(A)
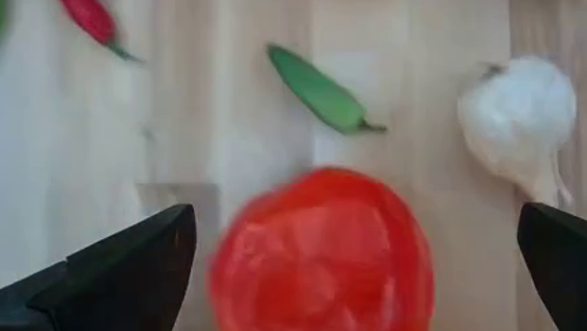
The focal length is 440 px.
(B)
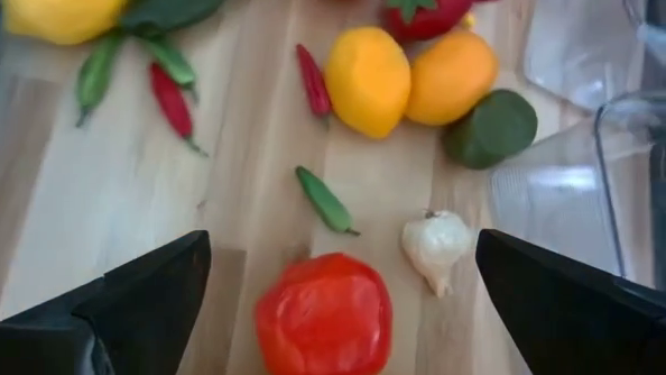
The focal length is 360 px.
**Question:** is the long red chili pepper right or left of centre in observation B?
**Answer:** Left.

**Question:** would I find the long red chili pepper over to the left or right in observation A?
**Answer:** Left.

